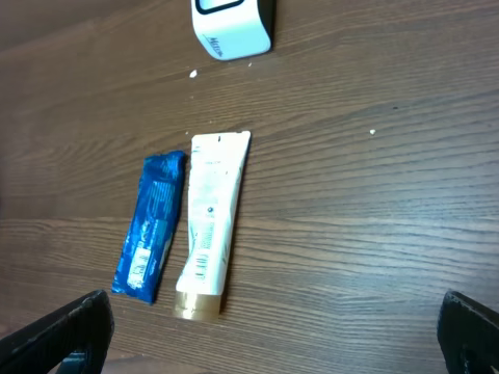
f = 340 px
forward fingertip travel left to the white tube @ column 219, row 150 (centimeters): 31.1
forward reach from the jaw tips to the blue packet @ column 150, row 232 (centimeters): 26.1
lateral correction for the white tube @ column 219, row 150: left
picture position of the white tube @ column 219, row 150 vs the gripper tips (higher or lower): higher
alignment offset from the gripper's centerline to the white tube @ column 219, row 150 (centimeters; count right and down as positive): [-6.6, 5.8]
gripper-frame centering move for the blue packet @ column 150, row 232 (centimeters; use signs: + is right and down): [-14.5, 14.1]
